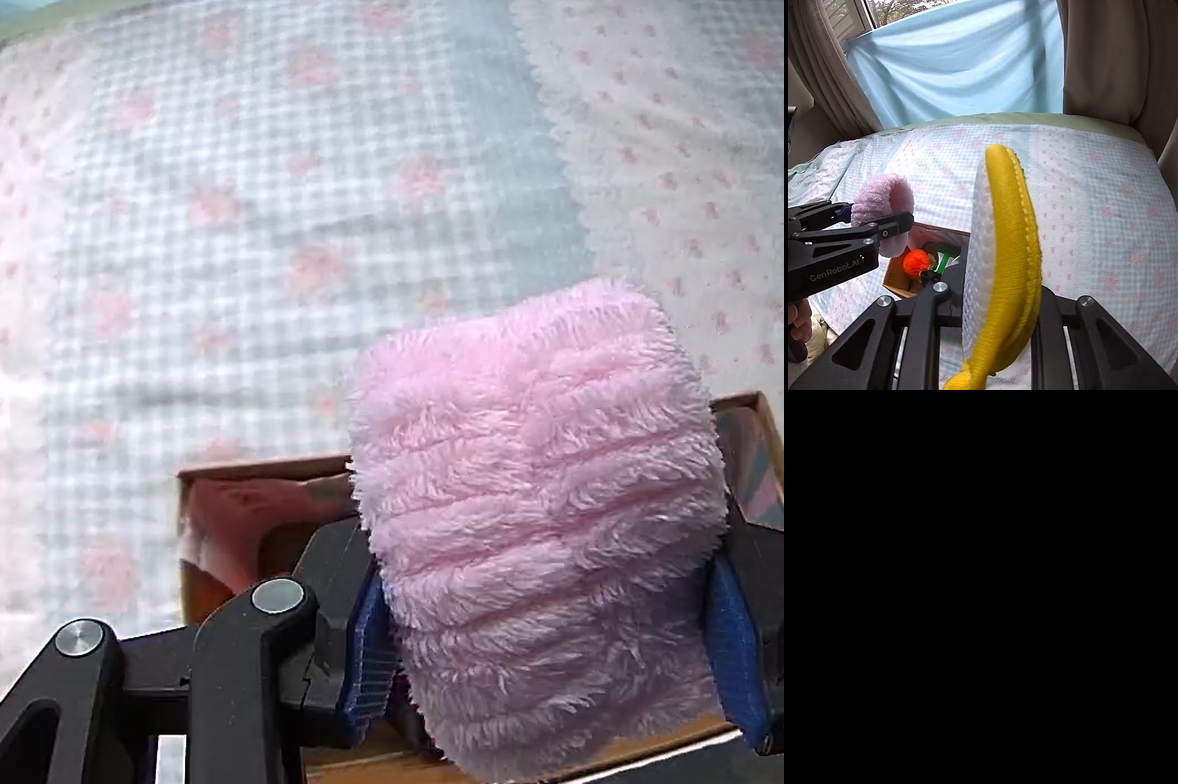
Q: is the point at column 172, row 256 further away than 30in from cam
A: No
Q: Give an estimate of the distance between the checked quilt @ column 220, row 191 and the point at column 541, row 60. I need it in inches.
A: It comes to 11.7in.
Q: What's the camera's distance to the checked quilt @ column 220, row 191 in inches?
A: I'd estimate 21.0in.
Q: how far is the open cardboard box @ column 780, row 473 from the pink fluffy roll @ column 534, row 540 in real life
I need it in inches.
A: About 11.7in apart.
